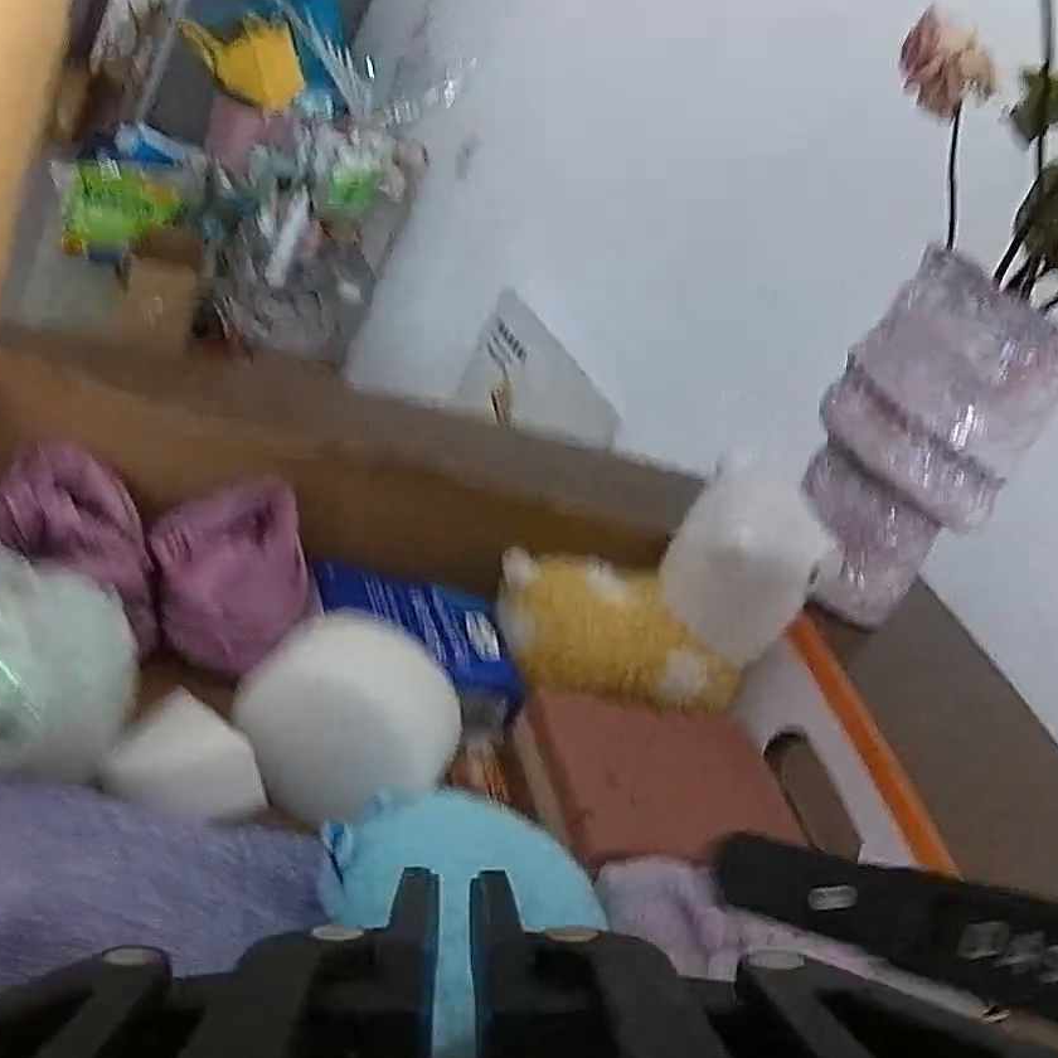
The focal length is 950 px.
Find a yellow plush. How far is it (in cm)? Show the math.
Pixel: (617, 636)
Edge pixels: (499, 612), (702, 647)
Span in pixels = sqrt((702 - 499)^2 + (647 - 612)^2) = 206 px
Real span: about 7.9 cm
Distance = focal length * real span / span in pixels = 950 * 7.9 / 206 = 36.4 cm
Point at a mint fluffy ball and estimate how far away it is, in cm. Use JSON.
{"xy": [13, 661], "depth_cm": 20.7}
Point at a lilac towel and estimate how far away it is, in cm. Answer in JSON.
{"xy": [63, 875], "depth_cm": 19.4}
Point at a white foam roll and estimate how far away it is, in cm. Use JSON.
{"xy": [346, 712], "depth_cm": 25.4}
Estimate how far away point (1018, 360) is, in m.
0.462
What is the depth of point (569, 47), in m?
1.359
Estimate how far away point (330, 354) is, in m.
2.030
